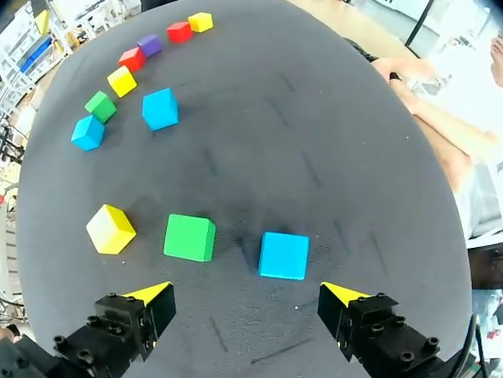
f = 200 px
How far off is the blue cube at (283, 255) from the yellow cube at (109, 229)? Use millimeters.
135 mm
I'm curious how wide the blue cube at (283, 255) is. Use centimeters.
3.3 cm
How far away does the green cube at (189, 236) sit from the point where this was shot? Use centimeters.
13.1 cm
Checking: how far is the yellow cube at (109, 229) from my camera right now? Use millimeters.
130 mm
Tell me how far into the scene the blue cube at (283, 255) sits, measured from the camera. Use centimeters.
13.0 cm
